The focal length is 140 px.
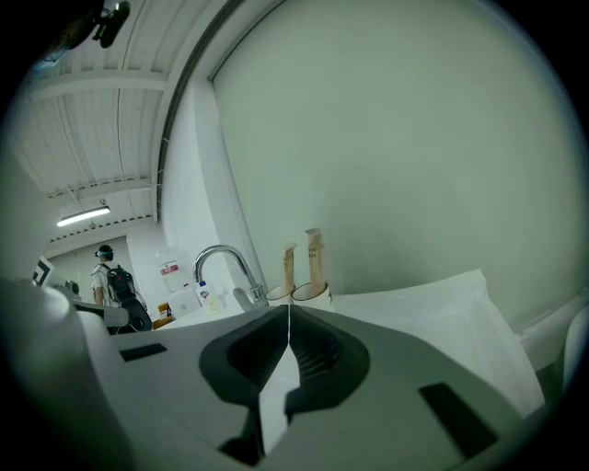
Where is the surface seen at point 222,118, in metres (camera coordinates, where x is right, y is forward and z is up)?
(-0.455, 0.687, 0.777)

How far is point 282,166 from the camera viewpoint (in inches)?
19.35

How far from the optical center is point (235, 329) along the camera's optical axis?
6.6cm

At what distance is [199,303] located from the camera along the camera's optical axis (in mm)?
1176

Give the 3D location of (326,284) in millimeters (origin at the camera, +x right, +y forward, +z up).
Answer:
(70, 272, -97)

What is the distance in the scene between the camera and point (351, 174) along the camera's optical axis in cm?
36.0

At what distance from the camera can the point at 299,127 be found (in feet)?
1.36

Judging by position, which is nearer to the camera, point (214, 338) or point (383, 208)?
point (214, 338)

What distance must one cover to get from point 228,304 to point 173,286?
3.347 ft

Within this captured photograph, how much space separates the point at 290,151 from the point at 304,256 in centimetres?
39.0

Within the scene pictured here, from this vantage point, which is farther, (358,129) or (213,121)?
(213,121)

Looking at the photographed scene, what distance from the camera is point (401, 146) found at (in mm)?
264

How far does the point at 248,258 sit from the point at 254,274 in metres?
0.09

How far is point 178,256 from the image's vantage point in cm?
118.2

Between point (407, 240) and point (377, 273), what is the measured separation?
0.413 ft

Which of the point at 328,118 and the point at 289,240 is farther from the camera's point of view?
the point at 289,240

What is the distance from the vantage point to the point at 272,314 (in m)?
0.10
